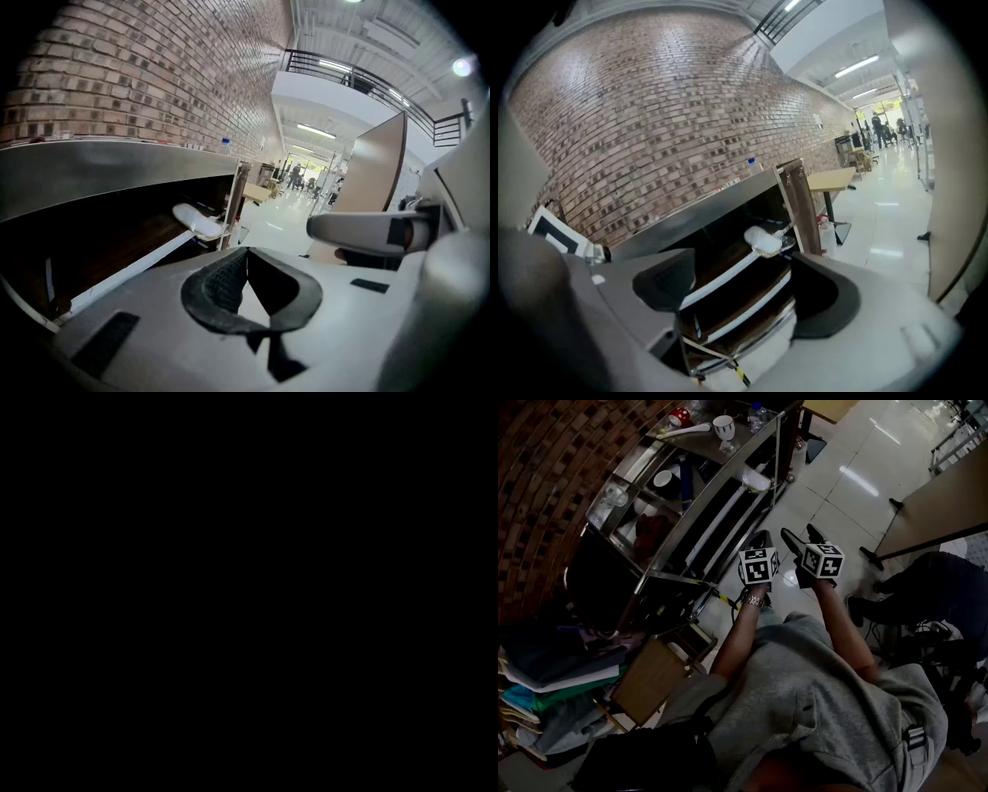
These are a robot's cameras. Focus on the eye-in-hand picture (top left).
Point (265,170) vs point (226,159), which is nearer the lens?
Point (226,159).
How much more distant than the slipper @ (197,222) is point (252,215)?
About 205 cm.
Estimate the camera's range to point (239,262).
About 9 cm.
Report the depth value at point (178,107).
About 57 cm.
